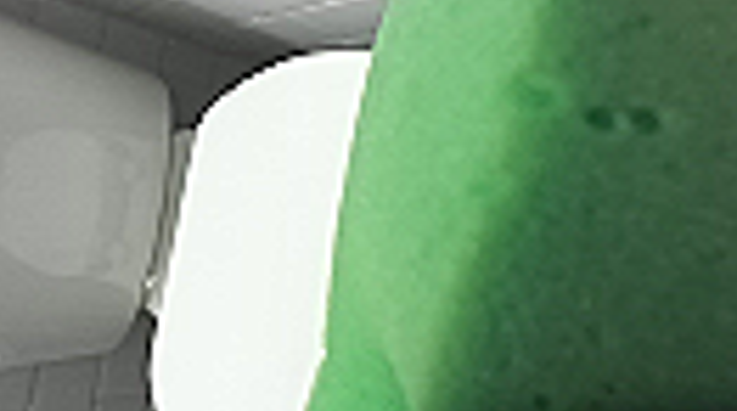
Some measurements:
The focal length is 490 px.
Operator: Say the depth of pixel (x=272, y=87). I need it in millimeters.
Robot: around 358 millimeters
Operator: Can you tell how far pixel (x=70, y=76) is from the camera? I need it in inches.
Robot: around 20 inches
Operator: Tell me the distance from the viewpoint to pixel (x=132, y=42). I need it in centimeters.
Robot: around 66 centimeters
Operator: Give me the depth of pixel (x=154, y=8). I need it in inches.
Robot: around 22 inches
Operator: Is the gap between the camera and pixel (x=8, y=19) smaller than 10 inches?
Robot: nope
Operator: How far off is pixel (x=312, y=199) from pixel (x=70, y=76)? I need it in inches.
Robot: around 13 inches
